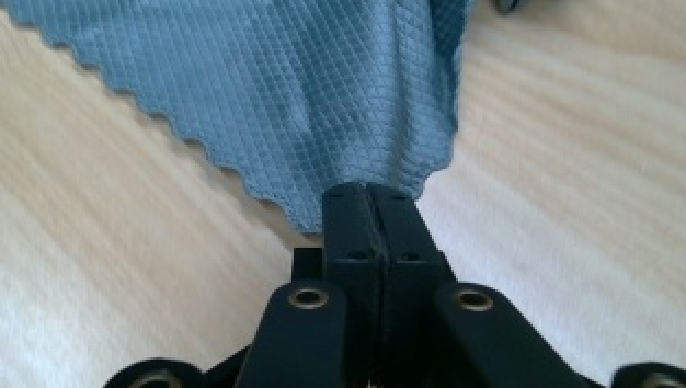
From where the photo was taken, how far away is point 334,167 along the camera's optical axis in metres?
0.11

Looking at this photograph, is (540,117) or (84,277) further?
(540,117)

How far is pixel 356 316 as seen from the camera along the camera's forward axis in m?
0.08

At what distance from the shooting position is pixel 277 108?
119 mm

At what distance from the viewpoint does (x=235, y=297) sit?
0.11 metres

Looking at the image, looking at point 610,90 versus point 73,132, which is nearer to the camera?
point 73,132

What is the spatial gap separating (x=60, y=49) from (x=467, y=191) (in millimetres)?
124

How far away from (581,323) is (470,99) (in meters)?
0.07

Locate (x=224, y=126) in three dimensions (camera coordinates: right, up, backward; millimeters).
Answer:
(-29, 16, -115)

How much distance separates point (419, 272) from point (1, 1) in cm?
15.3

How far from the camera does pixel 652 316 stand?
0.387 feet

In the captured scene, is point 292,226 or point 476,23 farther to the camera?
point 476,23

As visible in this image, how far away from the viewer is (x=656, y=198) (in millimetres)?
132

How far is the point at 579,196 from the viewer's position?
13.1 centimetres

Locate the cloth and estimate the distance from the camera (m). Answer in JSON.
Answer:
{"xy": [299, 66], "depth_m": 0.128}

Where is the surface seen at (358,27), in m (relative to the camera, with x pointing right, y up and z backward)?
(0.004, 0.045, -0.130)

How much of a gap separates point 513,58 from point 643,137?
4.3 centimetres

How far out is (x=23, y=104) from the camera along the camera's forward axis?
129mm
